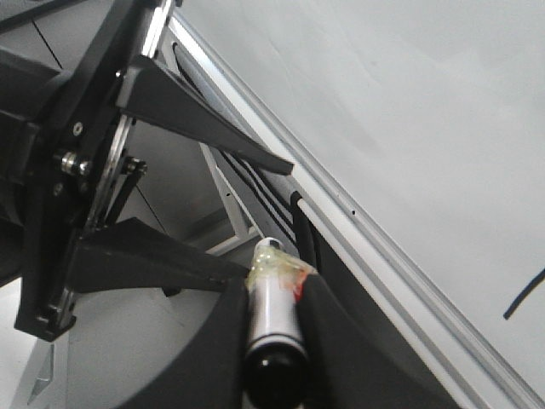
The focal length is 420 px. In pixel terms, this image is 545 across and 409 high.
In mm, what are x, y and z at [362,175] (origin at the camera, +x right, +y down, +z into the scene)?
(59, -14, 287)

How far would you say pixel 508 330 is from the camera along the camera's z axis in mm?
223

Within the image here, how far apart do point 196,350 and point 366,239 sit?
0.270 metres

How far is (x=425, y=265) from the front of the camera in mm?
266

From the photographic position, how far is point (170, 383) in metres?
0.067

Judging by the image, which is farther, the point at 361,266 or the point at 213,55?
the point at 213,55

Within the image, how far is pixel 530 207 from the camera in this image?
173 millimetres

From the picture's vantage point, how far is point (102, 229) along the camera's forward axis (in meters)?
0.179

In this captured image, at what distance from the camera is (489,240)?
8.10 inches

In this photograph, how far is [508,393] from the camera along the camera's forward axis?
0.257 meters

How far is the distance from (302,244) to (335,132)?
0.267 meters

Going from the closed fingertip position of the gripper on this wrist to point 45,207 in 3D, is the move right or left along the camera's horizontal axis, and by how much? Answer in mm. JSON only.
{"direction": "left", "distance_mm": 88}

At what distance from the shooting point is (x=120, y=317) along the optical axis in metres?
1.269

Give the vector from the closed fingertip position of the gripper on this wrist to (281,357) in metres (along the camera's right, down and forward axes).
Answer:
(0.000, -0.002, -0.039)

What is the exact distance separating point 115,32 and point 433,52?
0.424ft

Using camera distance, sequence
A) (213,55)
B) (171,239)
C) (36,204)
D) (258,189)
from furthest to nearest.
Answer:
(258,189) > (213,55) > (171,239) > (36,204)

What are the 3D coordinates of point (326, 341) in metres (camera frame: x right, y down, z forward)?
(0.010, 0.028, 0.079)

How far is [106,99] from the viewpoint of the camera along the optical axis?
0.548 ft

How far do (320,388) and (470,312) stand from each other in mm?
207

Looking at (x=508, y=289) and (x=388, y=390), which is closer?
(x=388, y=390)

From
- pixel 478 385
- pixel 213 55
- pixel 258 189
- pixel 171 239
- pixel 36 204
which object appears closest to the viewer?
pixel 36 204

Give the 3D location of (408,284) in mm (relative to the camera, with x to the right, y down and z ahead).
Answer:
(94, 63, 299)

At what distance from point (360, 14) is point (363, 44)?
0.053 feet

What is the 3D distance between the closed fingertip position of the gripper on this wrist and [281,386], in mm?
39

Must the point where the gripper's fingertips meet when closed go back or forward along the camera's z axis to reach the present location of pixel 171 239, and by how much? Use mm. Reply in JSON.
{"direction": "forward", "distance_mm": 76}

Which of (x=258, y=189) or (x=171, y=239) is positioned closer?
(x=171, y=239)

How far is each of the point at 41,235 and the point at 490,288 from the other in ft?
0.703
